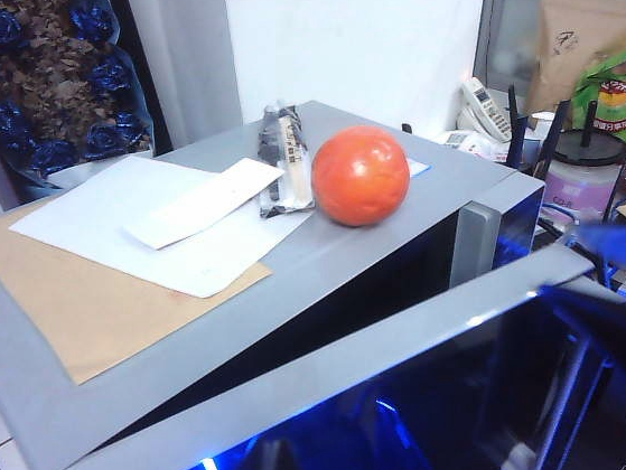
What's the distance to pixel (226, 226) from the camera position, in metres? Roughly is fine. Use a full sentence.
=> In camera coordinates, pixel (226, 226) has a depth of 0.42m.
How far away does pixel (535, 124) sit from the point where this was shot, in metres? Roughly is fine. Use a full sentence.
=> Seen from the camera, pixel (535, 124) lies at a depth of 0.94m.
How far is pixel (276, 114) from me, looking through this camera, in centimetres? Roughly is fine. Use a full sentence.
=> Seen from the camera, pixel (276, 114) lies at a depth of 57cm.
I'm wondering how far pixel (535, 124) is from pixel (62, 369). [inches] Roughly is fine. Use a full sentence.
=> The actual distance between pixel (62, 369) and pixel (535, 124) is close to 35in.
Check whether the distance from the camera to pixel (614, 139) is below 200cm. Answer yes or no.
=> Yes.
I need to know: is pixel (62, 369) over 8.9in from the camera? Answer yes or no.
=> Yes.
